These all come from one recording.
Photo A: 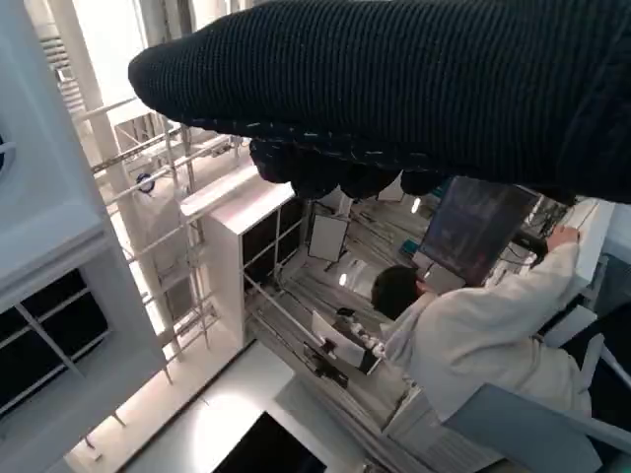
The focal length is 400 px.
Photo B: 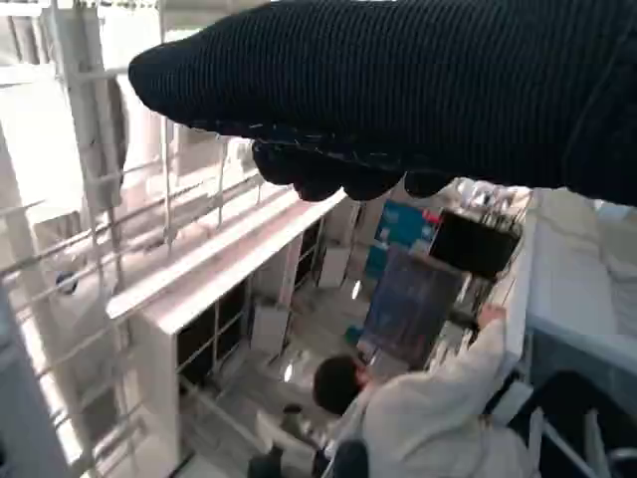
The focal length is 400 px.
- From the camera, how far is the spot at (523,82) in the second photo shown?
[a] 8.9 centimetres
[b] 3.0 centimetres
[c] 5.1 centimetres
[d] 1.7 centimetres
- [c] 5.1 centimetres
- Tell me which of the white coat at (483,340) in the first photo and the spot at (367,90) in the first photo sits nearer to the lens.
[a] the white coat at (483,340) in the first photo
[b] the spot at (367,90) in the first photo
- [b] the spot at (367,90) in the first photo
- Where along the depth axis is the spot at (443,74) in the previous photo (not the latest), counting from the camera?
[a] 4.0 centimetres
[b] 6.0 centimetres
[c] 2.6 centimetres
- [b] 6.0 centimetres
